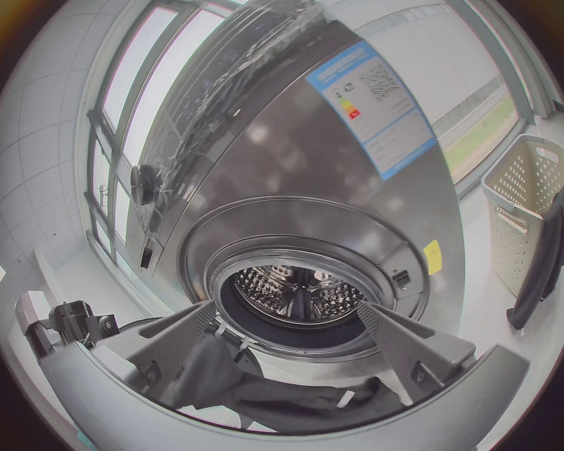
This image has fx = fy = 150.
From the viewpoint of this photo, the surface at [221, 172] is 145 mm away.
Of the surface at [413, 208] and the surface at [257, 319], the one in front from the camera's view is the surface at [413, 208].
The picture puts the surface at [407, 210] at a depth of 123 mm.
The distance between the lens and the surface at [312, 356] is 320 mm.
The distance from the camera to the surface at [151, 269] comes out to 289 mm.
